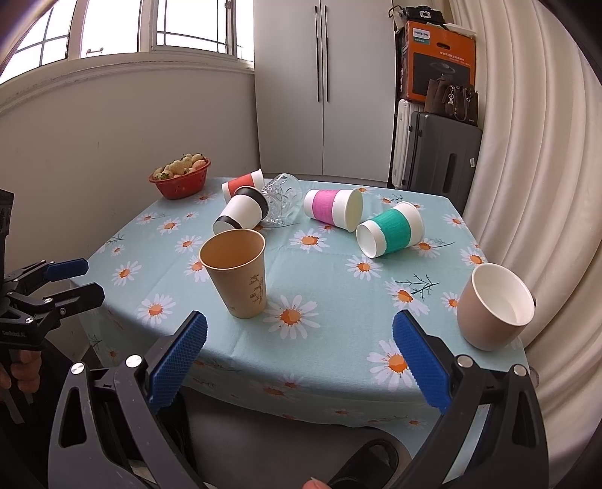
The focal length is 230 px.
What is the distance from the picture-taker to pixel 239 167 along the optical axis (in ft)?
5.03

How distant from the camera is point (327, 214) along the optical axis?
1.296 ft

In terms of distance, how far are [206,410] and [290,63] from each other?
191.9cm

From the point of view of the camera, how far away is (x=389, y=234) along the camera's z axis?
0.32m

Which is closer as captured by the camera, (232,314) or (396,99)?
(232,314)

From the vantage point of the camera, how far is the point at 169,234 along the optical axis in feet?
1.38

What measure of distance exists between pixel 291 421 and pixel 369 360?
17.17 inches

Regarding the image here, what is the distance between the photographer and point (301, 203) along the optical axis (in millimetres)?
503

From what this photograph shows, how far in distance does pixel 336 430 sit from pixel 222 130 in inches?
60.14

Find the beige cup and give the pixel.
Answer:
[497,306]

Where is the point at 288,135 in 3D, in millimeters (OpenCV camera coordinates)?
(-76, -858, 1591)

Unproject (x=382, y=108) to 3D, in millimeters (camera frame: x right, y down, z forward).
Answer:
(576, -973, 1297)

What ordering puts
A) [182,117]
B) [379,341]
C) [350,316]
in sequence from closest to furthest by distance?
1. [379,341]
2. [350,316]
3. [182,117]

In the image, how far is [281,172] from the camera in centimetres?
178.7

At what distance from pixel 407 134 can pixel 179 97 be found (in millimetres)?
1282

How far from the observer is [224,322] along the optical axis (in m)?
0.26

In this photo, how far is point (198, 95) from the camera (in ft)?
3.03

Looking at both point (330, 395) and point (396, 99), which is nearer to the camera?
point (330, 395)
